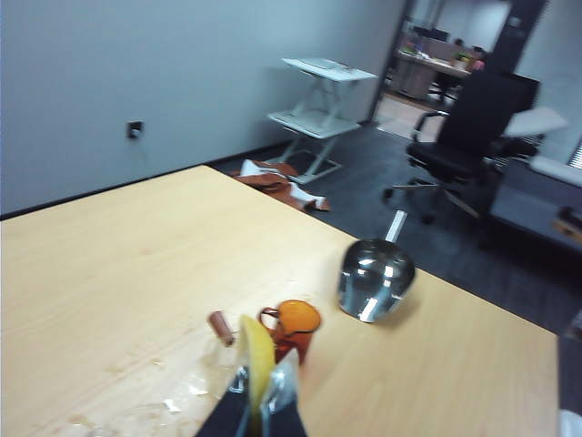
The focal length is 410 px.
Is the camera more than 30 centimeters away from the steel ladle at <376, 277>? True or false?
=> true
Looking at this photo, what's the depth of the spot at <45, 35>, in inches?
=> 61.7 inches
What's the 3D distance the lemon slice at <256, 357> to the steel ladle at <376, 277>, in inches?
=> 23.4 inches
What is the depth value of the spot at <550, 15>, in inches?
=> 144.2 inches
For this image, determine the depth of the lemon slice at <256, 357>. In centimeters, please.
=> 9.7 centimeters
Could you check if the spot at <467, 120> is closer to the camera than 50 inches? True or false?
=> false
